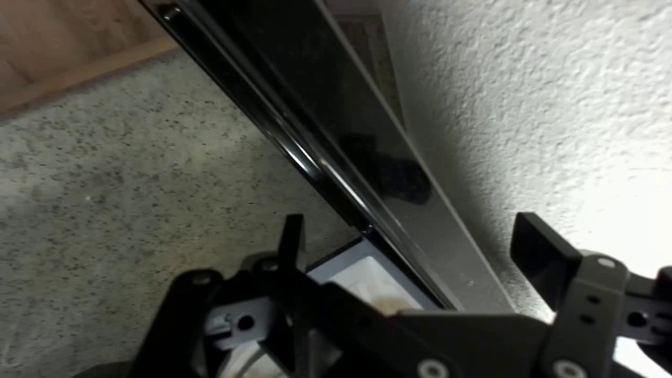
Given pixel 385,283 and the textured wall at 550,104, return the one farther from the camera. pixel 385,283
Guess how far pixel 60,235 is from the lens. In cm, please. 36.5cm
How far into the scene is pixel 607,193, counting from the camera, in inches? 8.4in
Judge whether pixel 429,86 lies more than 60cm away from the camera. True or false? false
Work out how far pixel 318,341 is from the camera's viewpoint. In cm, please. 9.4cm
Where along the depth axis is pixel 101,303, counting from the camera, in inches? 16.1in
